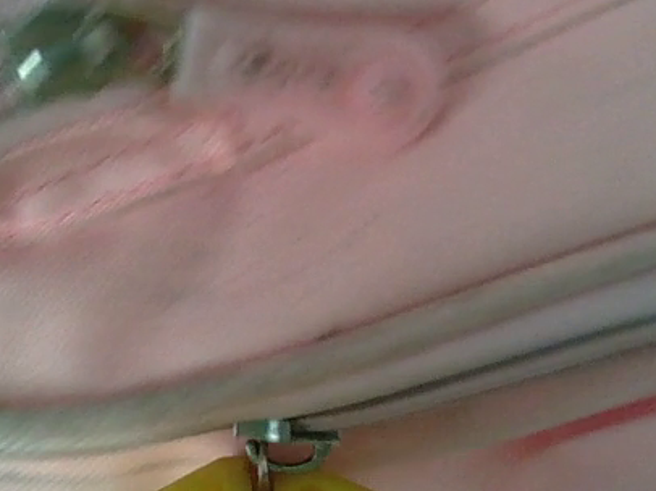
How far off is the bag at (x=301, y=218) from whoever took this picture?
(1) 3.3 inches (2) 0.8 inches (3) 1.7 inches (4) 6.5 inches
(1)
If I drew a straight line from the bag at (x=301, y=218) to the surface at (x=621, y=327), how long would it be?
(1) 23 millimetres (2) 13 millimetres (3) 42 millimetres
(3)
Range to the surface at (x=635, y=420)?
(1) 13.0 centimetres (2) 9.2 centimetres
(2)
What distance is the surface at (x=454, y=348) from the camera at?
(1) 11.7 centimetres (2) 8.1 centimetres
(2)
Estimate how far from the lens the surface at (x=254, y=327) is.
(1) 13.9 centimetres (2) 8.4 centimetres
(2)
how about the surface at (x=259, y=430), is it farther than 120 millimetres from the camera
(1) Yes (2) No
(2)
